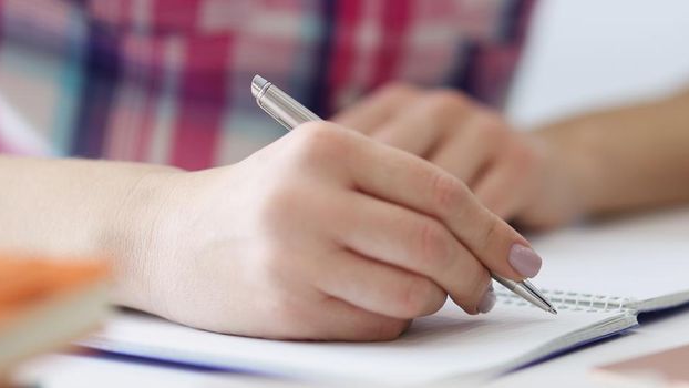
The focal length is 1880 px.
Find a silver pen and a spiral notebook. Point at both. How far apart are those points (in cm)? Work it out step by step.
Silver pen: pixel (304, 115), depth ≈ 62.1 cm
Spiral notebook: pixel (495, 335), depth ≈ 59.0 cm
Gap in the image plane ≈ 9.4 cm
Depth gap = 62.1 − 59.0 = 3.1 cm
Distance = √(gap in the image plane² + depth gap²) = √(9.4² + 3.1²) = 9.9 cm
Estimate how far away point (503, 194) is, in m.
0.82
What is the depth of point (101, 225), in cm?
61.8
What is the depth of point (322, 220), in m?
0.57
